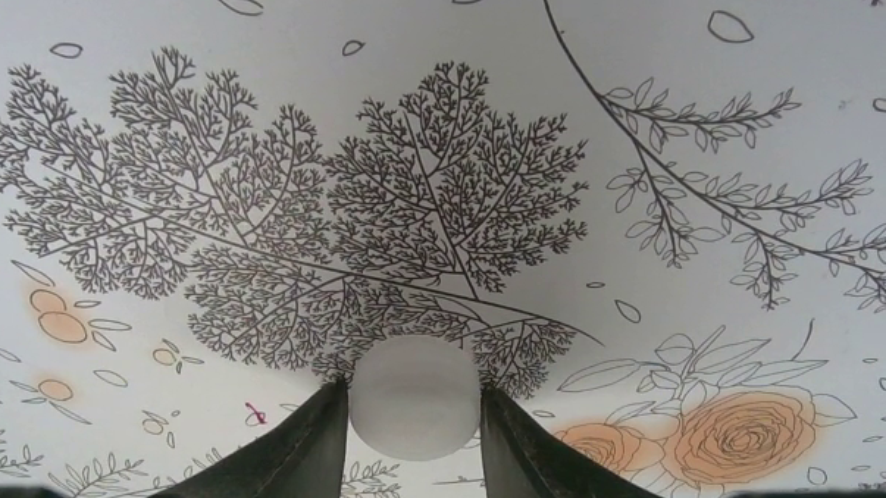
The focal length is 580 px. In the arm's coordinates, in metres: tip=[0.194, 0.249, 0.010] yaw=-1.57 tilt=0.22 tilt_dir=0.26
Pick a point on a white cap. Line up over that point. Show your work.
White cap: at (413, 391)
Going straight down, the gripper lands at: (411, 396)
Error right in the picture ≈ 0.001 m
Error up in the picture ≈ 0.009 m
Picture right, in the arm's axes = (cos(yaw), sin(yaw)) = (cos(-1.57), sin(-1.57)) = (0.001, -1.000)
Picture up, in the arm's axes = (-sin(yaw), cos(yaw)) = (1.000, 0.001)
Move = error right × picture right + error up × picture up = 0.001 × (0.001, -1.000) + 0.009 × (1.000, 0.001) = (0.009, -0.001) m
New position = tip + move = (0.194, 0.249) + (0.009, -0.001) = (0.203, 0.248) m
Distance to move = √(0.009² + (-0.001)²) = 0.009 m
Lined up to begin with (within 0.02 m)? 0.009 < 0.02, so yes
